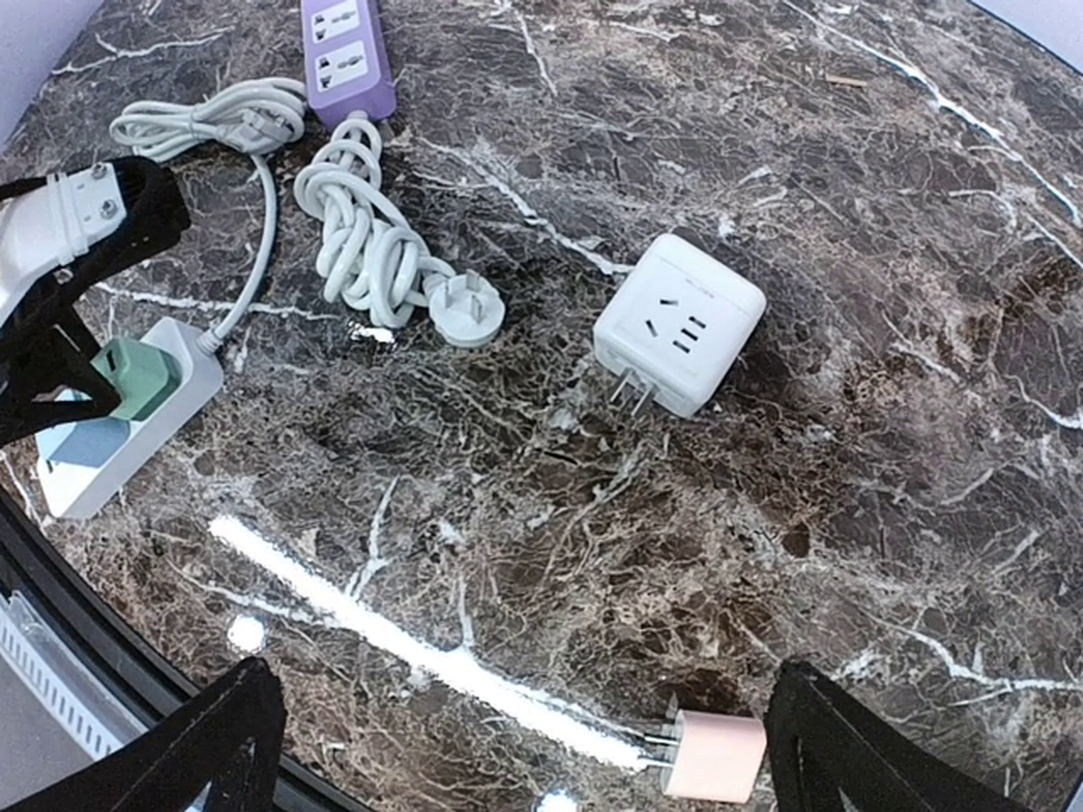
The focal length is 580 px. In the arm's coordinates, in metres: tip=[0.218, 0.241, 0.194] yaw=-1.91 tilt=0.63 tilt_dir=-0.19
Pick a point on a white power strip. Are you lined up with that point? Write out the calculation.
White power strip: pixel (76, 489)
Going straight down, the gripper lands at: (570, 580)
Error right in the picture ≈ -0.303 m
Error up in the picture ≈ 0.034 m
Picture right, in the arm's axes = (cos(yaw), sin(yaw)) = (cos(-1.91), sin(-1.91)) = (-0.333, -0.943)
Picture up, in the arm's axes = (-sin(yaw), cos(yaw)) = (0.943, -0.333)
Move = error right × picture right + error up × picture up = -0.303 × (-0.333, -0.943) + 0.034 × (0.943, -0.333) = (0.133, 0.274) m
New position = tip + move = (0.218, 0.241) + (0.133, 0.274) = (0.351, 0.515) m
Distance to move = √(0.133² + 0.274²) = 0.305 m
Lined up (within 0.02 m)? 0.305 ≥ 0.02, so no
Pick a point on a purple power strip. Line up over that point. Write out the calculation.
Purple power strip: pixel (347, 68)
Going straight down, the gripper lands at: (570, 580)
Error right in the picture ≈ -0.129 m
Error up in the picture ≈ 0.297 m
Picture right, in the arm's axes = (cos(yaw), sin(yaw)) = (cos(-1.91), sin(-1.91)) = (-0.333, -0.943)
Picture up, in the arm's axes = (-sin(yaw), cos(yaw)) = (0.943, -0.333)
Move = error right × picture right + error up × picture up = -0.129 × (-0.333, -0.943) + 0.297 × (0.943, -0.333) = (0.323, 0.023) m
New position = tip + move = (0.218, 0.241) + (0.323, 0.023) = (0.541, 0.264) m
Distance to move = √(0.323² + 0.023²) = 0.324 m
Lined up already (within 0.02 m)? 0.324 ≥ 0.02, so no
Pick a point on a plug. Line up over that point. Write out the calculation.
Plug: pixel (670, 334)
Going straight down, the gripper lands at: (570, 580)
Error right in the picture ≈ 0.045 m
Error up in the picture ≈ 0.105 m
Picture right, in the arm's axes = (cos(yaw), sin(yaw)) = (cos(-1.91), sin(-1.91)) = (-0.333, -0.943)
Picture up, in the arm's axes = (-sin(yaw), cos(yaw)) = (0.943, -0.333)
Move = error right × picture right + error up × picture up = 0.045 × (-0.333, -0.943) + 0.105 × (0.943, -0.333) = (0.084, -0.077) m
New position = tip + move = (0.218, 0.241) + (0.084, -0.077) = (0.302, 0.164) m
Distance to move = √(0.084² + (-0.077)²) = 0.114 m
Lined up already (within 0.02 m)? 0.114 ≥ 0.02, so no
